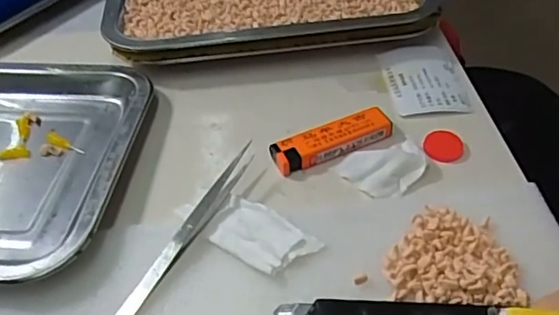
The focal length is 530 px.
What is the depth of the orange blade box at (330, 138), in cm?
34.9
